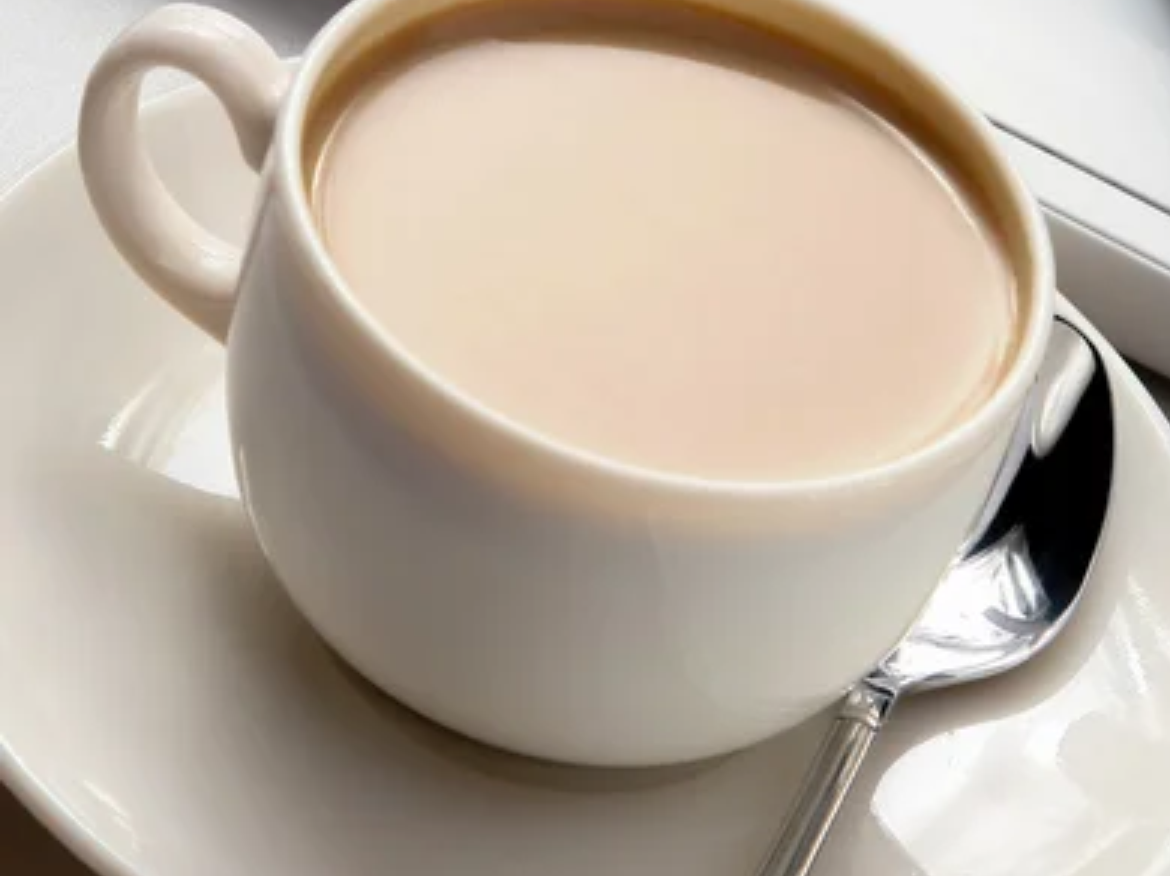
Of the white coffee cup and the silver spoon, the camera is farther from the silver spoon.
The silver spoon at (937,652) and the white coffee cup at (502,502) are 8.3 cm apart.
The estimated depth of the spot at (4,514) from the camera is 36.8 cm.
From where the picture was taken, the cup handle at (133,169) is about 36.5 cm away.
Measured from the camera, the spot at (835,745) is 37.5 cm away.
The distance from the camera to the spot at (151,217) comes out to 36.6 cm.
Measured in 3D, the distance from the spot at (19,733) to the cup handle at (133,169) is 6.5 cm.
